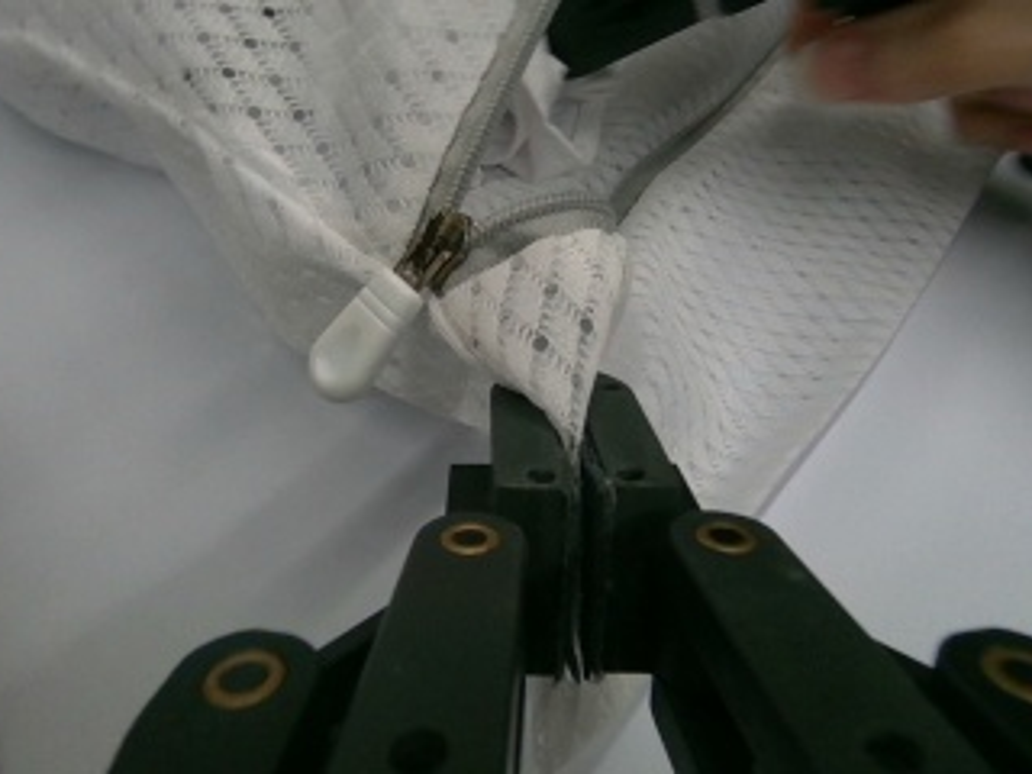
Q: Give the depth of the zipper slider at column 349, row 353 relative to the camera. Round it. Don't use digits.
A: four inches
